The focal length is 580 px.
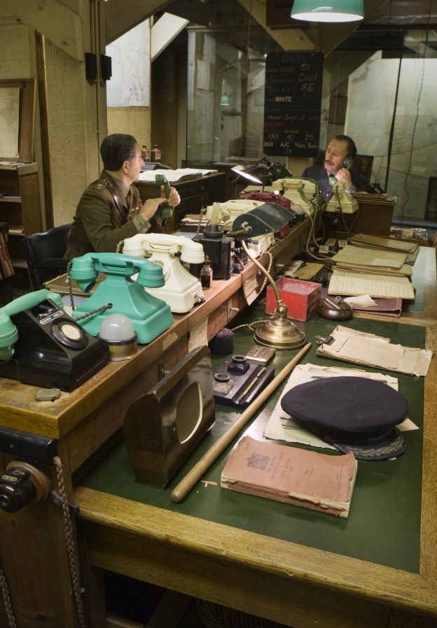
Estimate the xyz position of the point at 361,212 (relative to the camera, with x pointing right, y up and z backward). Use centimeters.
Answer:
(100, 71, -406)

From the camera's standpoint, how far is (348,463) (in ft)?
4.45

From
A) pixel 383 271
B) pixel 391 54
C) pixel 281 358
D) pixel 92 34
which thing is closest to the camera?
pixel 281 358

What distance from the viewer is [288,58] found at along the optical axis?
19.1 ft

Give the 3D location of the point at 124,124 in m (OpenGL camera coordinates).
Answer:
(-1.11, 2.23, -6.74)

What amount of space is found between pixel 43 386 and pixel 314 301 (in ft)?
4.90

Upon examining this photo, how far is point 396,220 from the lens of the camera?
746 cm

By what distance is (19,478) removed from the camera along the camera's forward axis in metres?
1.12

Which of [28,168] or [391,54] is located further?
[391,54]

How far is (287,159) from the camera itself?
21.5ft

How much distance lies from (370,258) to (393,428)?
1884mm

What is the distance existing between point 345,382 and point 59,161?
3.19 metres

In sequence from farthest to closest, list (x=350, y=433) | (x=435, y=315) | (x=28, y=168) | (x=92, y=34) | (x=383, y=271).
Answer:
(x=28, y=168)
(x=92, y=34)
(x=383, y=271)
(x=435, y=315)
(x=350, y=433)

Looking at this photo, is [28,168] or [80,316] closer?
[80,316]

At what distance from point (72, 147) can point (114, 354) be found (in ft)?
10.3

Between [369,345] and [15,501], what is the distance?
1415mm

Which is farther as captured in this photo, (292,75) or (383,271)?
(292,75)

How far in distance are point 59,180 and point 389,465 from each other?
3.43m

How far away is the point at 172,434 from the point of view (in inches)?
50.9

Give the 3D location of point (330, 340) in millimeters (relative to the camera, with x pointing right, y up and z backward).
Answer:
(411, -99, -2149)

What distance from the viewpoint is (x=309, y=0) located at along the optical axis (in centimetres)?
256

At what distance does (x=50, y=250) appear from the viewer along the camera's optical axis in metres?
3.30

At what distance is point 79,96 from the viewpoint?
3921 millimetres
